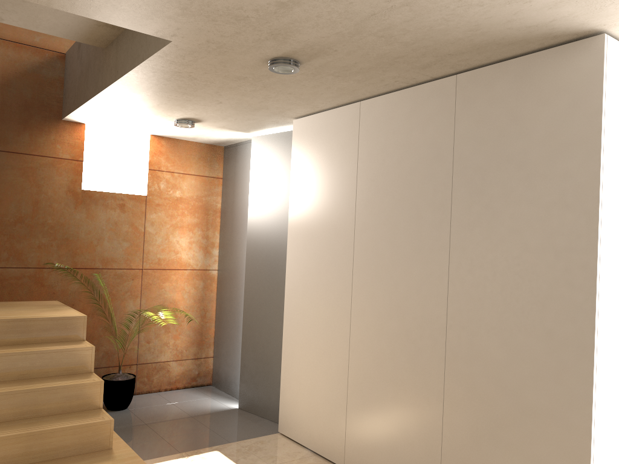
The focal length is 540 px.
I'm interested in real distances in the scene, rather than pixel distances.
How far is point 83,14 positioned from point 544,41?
214 cm

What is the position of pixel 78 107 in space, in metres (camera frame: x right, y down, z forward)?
(-1.85, -1.00, 4.28)

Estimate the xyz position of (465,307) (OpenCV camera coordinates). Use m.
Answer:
(0.83, 0.40, 2.87)

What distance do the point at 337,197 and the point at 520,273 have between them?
150 cm

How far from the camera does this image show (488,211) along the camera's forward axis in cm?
279

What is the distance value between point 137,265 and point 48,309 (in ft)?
3.56

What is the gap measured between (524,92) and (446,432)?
1833 mm

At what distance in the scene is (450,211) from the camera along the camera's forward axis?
2.98 metres

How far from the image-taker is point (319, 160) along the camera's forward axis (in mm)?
3976

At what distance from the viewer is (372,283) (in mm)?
3457

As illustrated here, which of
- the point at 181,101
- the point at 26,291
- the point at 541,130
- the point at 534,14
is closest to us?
the point at 534,14

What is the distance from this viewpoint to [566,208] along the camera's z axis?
2.46m

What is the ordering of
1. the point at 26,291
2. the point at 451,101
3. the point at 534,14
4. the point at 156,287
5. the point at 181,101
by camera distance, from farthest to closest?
1. the point at 156,287
2. the point at 26,291
3. the point at 181,101
4. the point at 451,101
5. the point at 534,14

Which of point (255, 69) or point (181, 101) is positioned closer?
point (255, 69)

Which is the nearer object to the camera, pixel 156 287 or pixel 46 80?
pixel 46 80

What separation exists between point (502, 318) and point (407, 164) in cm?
109

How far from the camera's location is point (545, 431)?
8.13 feet

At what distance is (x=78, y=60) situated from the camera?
171 inches

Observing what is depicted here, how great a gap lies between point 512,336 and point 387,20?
1612 mm

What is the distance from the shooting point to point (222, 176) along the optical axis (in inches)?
224

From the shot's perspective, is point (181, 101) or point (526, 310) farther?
point (181, 101)

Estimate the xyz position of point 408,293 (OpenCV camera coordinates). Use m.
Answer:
(0.59, 0.37, 3.20)

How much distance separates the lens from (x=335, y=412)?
3.68 meters
